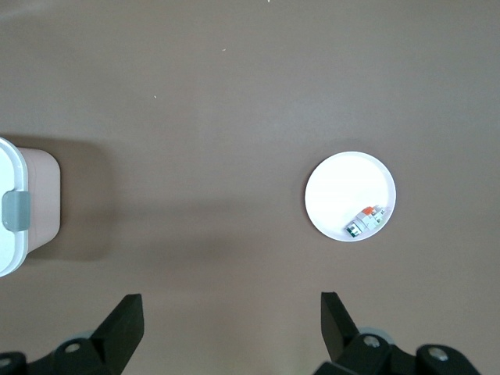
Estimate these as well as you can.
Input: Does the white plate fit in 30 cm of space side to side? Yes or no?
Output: Yes
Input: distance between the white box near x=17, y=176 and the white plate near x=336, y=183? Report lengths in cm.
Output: 56.5 cm
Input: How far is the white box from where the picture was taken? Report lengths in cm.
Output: 47.3 cm
